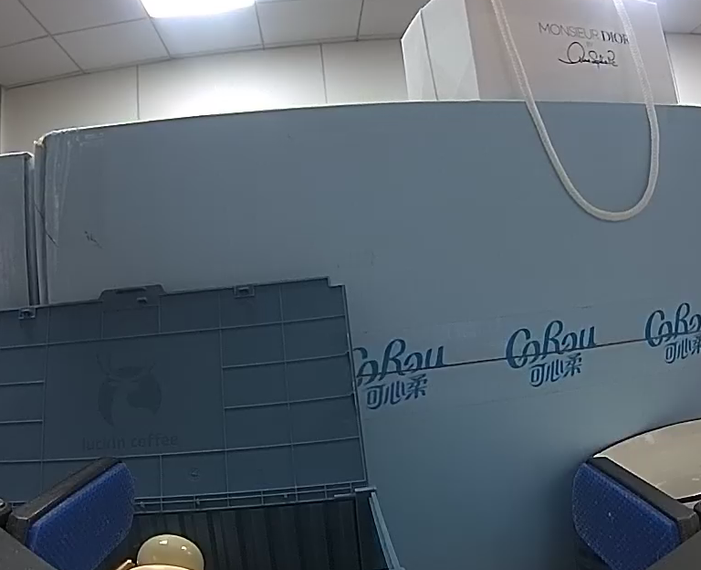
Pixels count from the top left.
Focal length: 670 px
Say how far the spot at pixel 76,533 is from the spot at pixel 263,79. I need it in mm. Roughly is fine. Answer in a sentence.
The straight-line distance between the spot at pixel 76,533 and the spot at pixel 263,79 is 4201 mm.
In this image, which is closer: the spot at pixel 686,120 or the spot at pixel 146,264? Answer in a sentence.
Between the spot at pixel 686,120 and the spot at pixel 146,264, the one more in the foreground is the spot at pixel 146,264.
How far would I have to move to get from the spot at pixel 686,120 to the spot at pixel 146,264 in a straight line (mm)? Roughly is fine. Answer in a sentence.
The Euclidean distance from the spot at pixel 686,120 to the spot at pixel 146,264 measures 323 mm.
